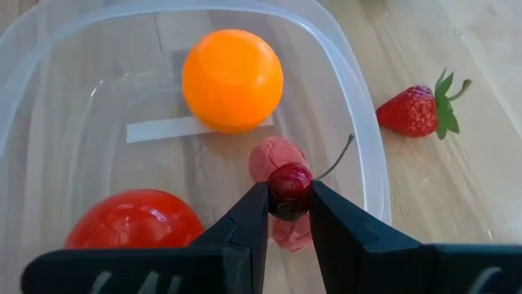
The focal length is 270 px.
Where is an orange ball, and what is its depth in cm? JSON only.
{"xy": [232, 79], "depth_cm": 12.5}
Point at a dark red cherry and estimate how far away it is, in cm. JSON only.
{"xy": [290, 188], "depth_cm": 9.7}
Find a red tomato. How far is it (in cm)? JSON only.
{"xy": [134, 224], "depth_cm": 9.3}
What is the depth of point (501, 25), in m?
0.219
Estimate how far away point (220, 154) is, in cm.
16.1
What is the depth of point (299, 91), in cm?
18.1
